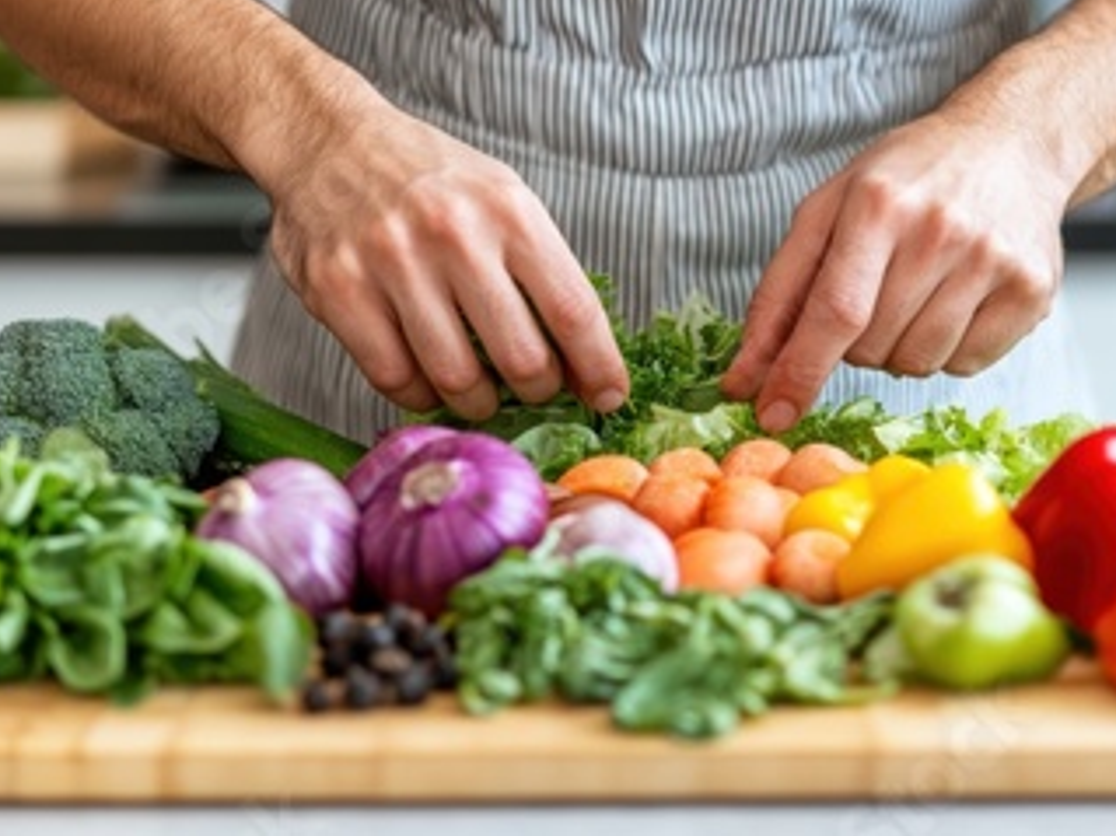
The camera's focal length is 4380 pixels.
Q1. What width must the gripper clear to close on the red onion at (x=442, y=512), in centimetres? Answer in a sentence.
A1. The real-world width of the red onion at (x=442, y=512) is close to 6.5 centimetres.

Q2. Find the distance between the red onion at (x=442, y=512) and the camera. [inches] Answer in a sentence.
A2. The red onion at (x=442, y=512) appears at a camera distance of 58.4 inches.

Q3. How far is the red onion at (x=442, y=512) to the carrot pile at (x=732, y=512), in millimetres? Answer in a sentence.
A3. Measured in 3D, the distance from the red onion at (x=442, y=512) to the carrot pile at (x=732, y=512) is 110 millimetres.

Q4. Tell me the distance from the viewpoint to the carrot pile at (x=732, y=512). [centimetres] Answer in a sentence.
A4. The depth of the carrot pile at (x=732, y=512) is 153.4 centimetres.

